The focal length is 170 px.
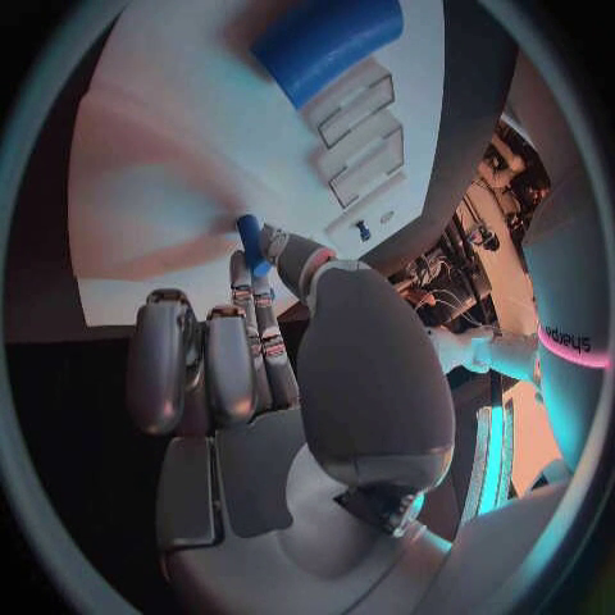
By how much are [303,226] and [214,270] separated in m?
0.10

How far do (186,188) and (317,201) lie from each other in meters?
0.11

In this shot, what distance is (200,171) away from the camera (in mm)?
82

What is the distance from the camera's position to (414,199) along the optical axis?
0.22 metres

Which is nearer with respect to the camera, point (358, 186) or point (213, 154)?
point (213, 154)

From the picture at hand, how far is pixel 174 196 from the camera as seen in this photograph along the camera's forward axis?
0.09 metres

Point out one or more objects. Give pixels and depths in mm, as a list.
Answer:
- board (168, 154): 63 mm

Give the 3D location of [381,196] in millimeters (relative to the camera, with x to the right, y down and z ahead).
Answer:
(91, -103, 176)

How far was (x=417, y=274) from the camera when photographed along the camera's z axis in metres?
1.30

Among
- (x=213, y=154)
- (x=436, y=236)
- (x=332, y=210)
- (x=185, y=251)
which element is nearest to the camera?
(x=213, y=154)

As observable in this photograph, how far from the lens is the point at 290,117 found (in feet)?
0.26

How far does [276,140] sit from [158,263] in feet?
0.41

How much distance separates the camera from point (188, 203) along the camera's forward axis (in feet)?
0.31

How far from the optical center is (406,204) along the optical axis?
22.1cm

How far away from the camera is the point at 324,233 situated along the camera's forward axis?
205 mm

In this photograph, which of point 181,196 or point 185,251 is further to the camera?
point 185,251

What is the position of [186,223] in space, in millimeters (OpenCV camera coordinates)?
(-88, -50, 106)
